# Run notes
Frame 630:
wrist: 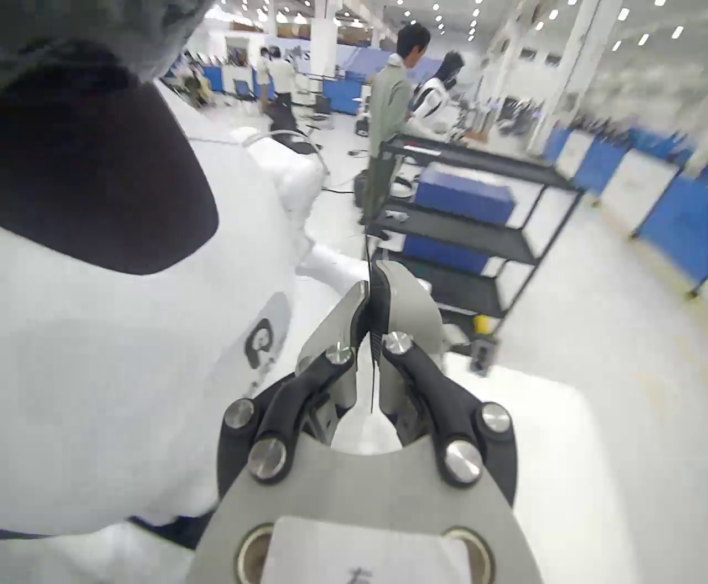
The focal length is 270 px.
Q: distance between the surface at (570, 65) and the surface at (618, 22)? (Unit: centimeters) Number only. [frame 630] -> 100
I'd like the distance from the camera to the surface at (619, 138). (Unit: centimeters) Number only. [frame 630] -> 409
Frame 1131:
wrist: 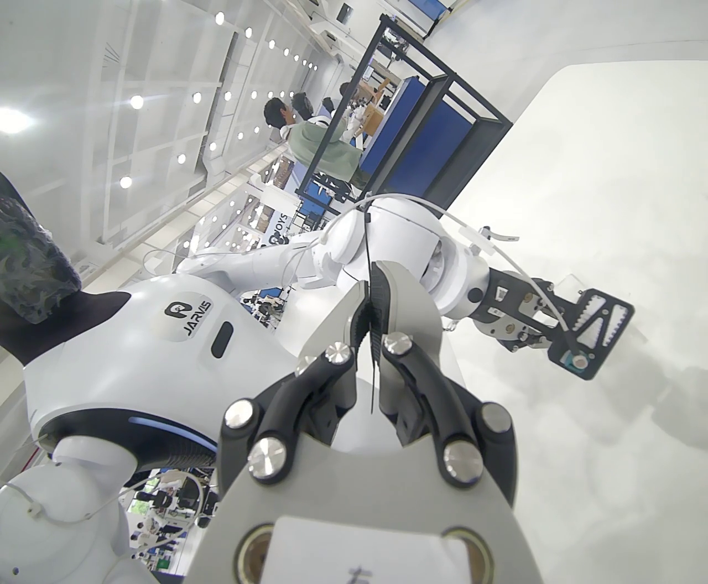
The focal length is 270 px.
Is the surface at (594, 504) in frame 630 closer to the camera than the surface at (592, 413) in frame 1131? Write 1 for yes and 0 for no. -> 0
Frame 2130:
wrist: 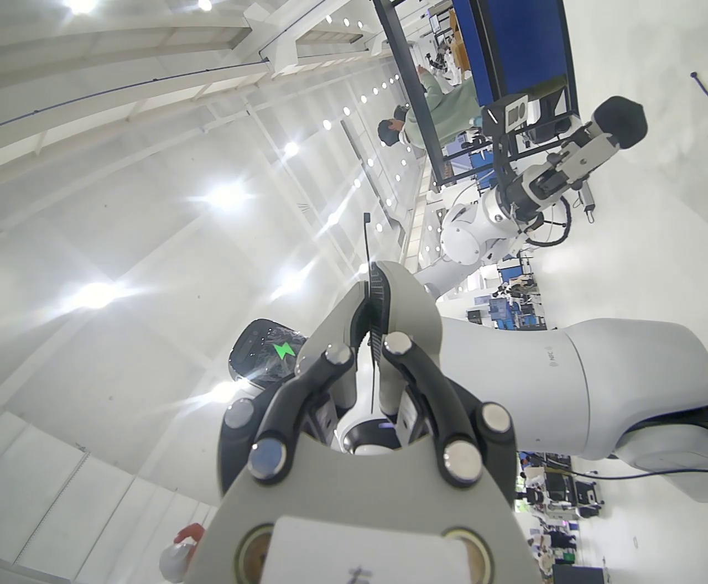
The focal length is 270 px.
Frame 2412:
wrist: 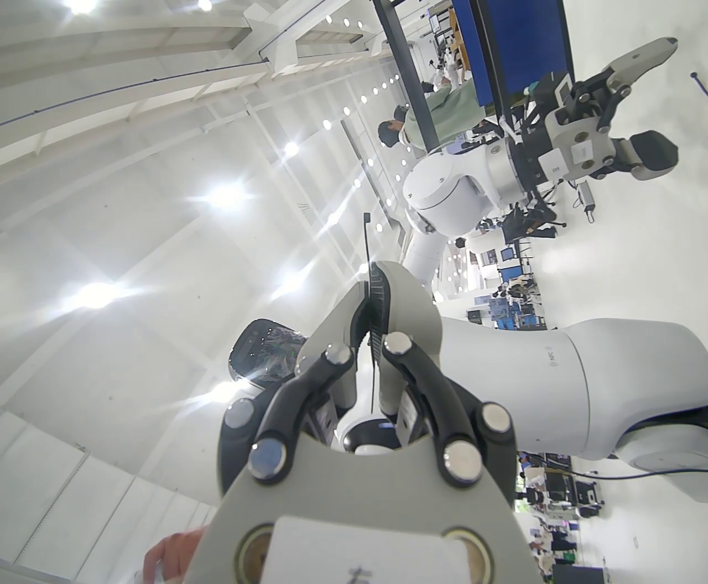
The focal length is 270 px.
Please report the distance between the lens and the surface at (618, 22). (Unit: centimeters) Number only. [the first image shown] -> 399
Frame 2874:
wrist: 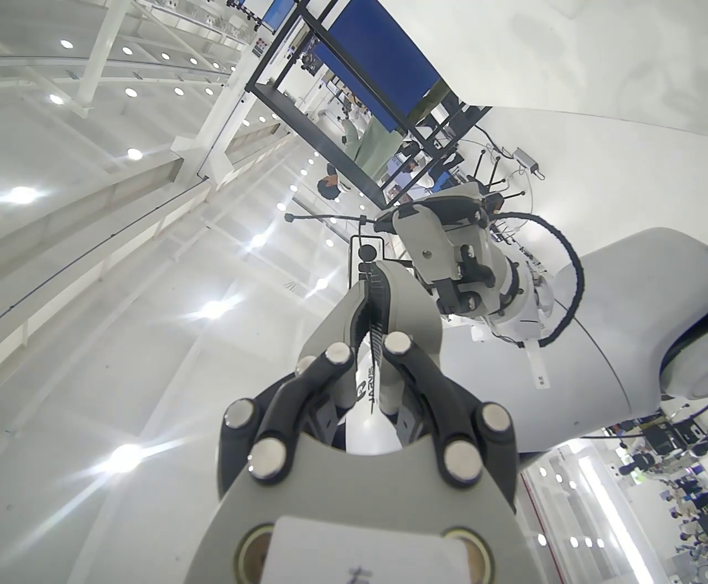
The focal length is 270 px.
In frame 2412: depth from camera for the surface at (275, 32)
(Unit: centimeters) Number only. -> 370
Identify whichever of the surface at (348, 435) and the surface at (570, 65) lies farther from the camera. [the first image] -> surface at (570, 65)
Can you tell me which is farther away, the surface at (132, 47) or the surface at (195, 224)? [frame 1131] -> surface at (195, 224)
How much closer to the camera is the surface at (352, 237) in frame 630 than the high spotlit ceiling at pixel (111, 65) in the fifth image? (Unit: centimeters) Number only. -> 61
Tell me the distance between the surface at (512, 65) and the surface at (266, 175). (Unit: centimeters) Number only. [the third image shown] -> 343
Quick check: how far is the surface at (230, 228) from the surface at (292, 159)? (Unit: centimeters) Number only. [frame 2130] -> 173
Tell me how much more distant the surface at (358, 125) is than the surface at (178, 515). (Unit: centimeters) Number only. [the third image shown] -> 342
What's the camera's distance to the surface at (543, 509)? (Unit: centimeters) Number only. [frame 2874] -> 339
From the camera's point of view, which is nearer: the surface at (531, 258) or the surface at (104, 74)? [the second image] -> surface at (531, 258)
